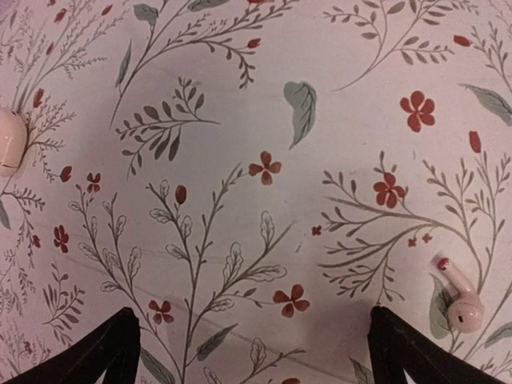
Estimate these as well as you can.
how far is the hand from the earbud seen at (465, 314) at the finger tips 0.083 metres
